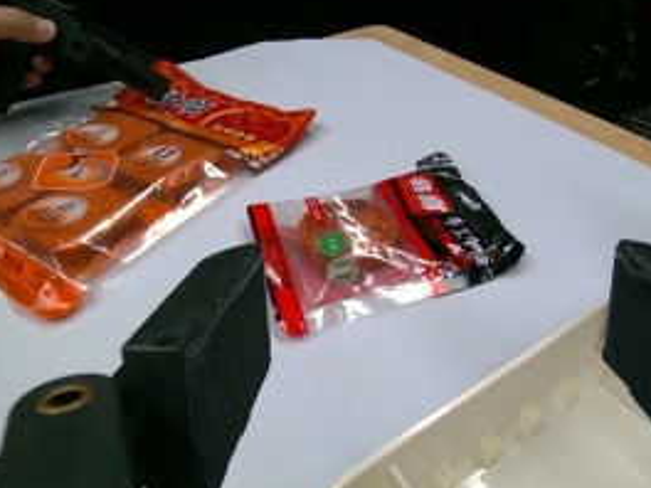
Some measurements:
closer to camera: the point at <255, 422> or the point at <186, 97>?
Out of the point at <255, 422> and the point at <186, 97>, closest to the camera is the point at <255, 422>.
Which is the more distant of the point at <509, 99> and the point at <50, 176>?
Of the point at <509, 99> and the point at <50, 176>, the camera is farther from the point at <509, 99>.
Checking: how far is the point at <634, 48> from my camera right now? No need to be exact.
The point at <634, 48> lies at roughly 169 cm from the camera.
